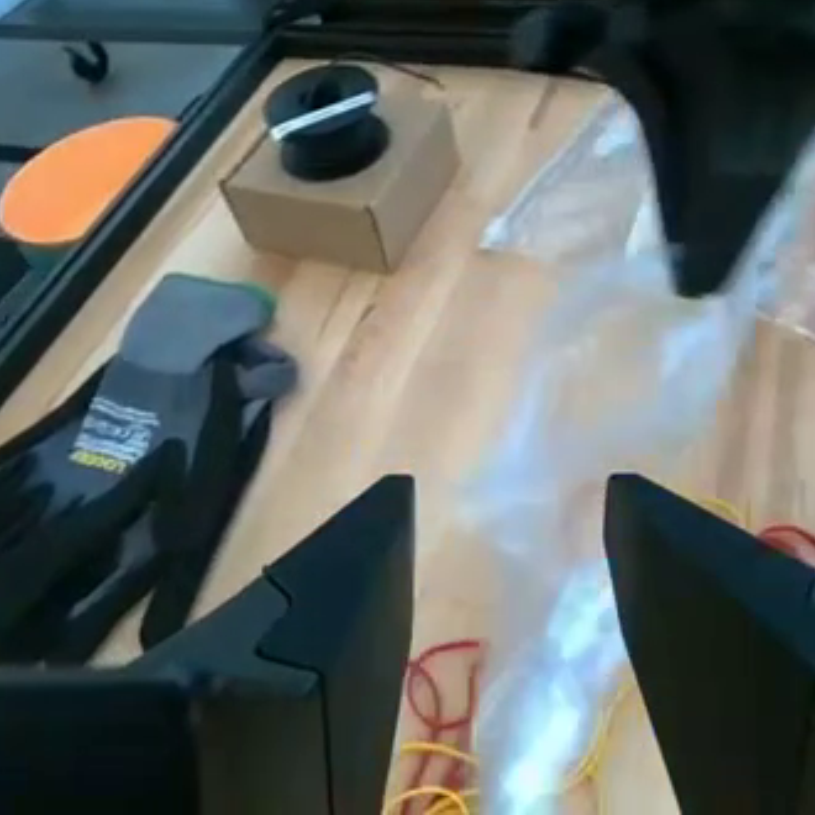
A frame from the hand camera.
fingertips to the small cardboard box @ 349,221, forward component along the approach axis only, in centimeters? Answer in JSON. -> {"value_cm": 35.8}
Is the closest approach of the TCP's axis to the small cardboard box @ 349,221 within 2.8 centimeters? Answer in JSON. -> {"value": false}
